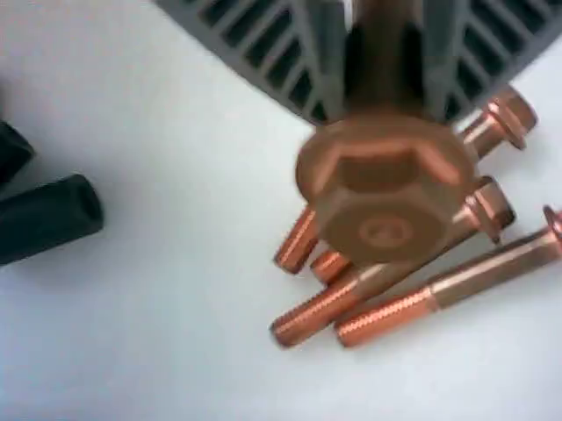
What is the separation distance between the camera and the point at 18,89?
0.218 metres

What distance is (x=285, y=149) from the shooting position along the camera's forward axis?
0.767ft

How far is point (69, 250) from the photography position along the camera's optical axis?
0.237 metres

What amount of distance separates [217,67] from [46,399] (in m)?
0.231

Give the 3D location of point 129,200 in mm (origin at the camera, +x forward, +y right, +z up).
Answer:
(233, -83, 3)

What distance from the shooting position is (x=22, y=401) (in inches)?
9.91

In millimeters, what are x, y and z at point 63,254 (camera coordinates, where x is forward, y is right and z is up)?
(237, -123, -29)

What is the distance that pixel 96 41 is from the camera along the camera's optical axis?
21.5 centimetres

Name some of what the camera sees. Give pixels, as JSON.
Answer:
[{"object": "loose bolts", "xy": [400, 310]}, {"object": "copper bolt", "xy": [384, 197]}]

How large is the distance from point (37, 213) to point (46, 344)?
0.293 ft

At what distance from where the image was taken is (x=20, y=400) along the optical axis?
252 mm

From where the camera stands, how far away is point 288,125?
0.758ft

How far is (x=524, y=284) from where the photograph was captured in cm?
26.4

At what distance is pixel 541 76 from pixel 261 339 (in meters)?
0.234
